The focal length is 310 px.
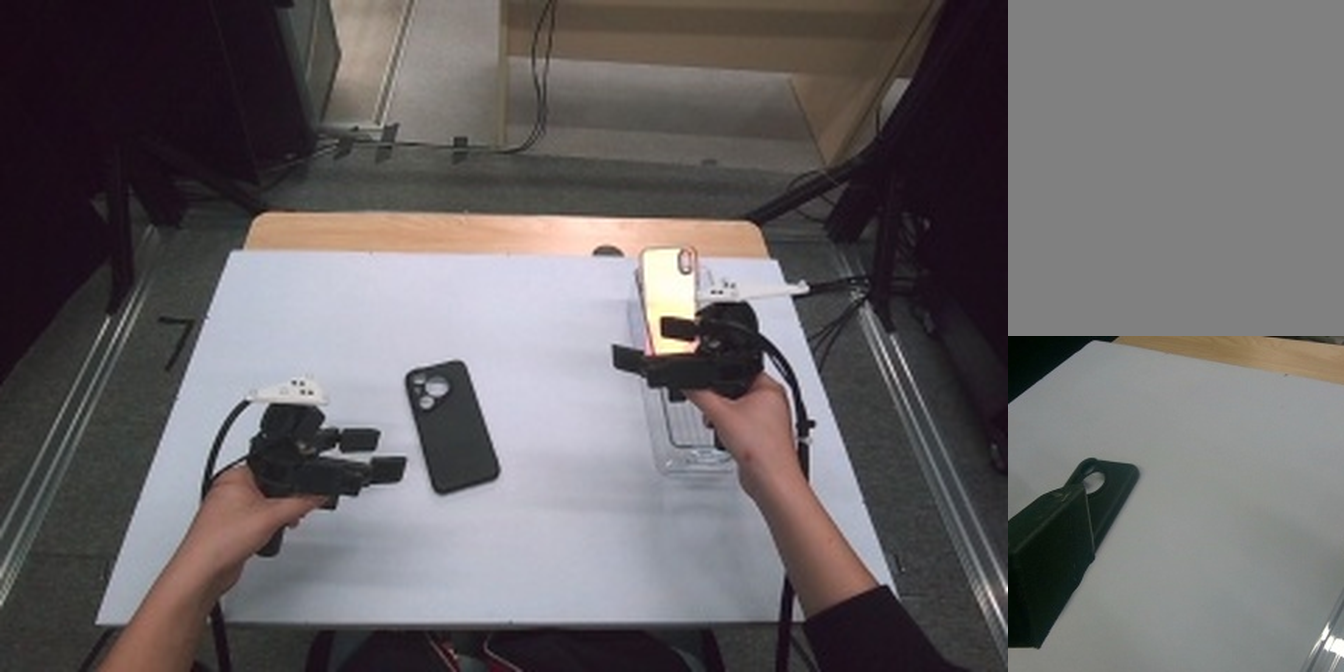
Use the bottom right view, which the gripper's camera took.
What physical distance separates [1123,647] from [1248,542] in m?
0.12

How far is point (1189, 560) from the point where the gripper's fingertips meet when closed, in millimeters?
138

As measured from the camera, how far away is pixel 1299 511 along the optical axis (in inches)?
9.26

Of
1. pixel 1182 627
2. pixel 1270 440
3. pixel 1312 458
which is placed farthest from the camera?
pixel 1270 440

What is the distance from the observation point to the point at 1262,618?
0.20 m

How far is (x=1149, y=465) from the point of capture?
1.072 feet

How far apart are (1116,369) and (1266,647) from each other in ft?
1.47

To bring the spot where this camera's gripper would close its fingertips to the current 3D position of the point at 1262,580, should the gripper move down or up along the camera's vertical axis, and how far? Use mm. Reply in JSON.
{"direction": "down", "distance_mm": 48}

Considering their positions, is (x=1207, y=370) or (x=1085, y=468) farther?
(x=1207, y=370)

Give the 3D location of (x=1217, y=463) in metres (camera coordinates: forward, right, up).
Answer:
(0.296, 0.041, 0.039)

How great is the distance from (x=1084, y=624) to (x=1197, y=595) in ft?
0.30

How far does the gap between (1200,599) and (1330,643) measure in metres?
0.09

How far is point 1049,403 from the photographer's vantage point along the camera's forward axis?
483 mm

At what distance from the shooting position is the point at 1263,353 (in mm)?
418

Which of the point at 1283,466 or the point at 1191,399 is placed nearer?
the point at 1283,466

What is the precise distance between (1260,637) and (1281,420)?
0.21 metres

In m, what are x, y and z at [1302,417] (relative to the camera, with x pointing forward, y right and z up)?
(0.294, 0.127, 0.086)

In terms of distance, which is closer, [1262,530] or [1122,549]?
[1262,530]

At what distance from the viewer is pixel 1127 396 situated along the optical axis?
0.42 meters

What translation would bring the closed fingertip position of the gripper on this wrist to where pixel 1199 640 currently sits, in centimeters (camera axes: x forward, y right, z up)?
(9.4, -0.2, -8.6)

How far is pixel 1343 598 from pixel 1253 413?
209mm

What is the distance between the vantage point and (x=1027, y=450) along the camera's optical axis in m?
0.42

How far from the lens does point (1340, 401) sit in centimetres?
29.0

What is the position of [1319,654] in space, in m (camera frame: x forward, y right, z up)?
(0.175, 0.086, -0.090)

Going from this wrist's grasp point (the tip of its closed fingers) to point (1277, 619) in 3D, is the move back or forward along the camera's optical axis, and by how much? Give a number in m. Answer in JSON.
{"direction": "forward", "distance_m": 0.083}

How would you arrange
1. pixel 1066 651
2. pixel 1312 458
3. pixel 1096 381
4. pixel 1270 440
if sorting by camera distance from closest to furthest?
pixel 1066 651, pixel 1312 458, pixel 1270 440, pixel 1096 381

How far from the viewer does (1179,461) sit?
0.32m
